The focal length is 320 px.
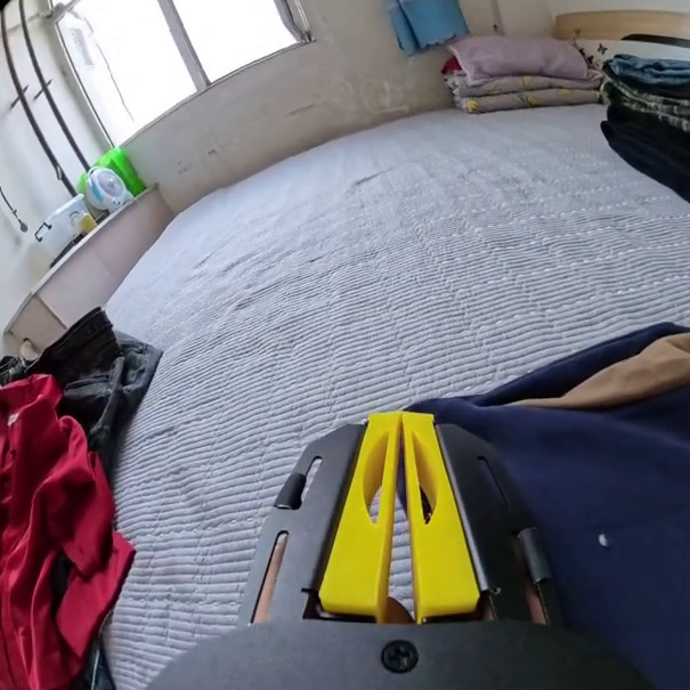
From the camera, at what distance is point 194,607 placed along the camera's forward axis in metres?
0.200

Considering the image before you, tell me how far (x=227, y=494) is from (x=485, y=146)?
0.983 meters

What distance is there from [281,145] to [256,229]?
121.0 cm

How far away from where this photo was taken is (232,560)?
0.220m

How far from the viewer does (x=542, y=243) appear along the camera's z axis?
36.7 centimetres

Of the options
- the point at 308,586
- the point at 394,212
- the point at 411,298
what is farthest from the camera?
the point at 394,212

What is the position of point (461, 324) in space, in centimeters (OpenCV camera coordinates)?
(11.6, -2.3, 31.1)

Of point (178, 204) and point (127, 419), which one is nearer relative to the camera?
point (127, 419)

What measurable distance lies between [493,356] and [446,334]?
0.056 metres

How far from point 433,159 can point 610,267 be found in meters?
0.642

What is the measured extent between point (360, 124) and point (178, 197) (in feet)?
3.819

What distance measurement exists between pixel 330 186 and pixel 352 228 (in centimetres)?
38.8

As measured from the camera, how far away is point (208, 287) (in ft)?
2.227

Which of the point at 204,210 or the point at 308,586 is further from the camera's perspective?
the point at 204,210

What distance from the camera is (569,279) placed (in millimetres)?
300

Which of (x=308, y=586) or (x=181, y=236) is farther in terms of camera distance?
(x=181, y=236)

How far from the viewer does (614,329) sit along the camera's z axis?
0.233 m

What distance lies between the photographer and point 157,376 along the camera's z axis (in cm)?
50.2

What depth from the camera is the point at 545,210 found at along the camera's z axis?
0.428 metres

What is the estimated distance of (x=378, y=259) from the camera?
47.3 cm

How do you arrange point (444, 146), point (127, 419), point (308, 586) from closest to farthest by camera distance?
1. point (308, 586)
2. point (127, 419)
3. point (444, 146)

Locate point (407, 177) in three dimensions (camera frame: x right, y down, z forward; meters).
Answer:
(0.133, -0.408, 0.720)

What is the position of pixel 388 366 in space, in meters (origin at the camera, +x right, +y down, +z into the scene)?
(0.041, 0.020, 0.306)
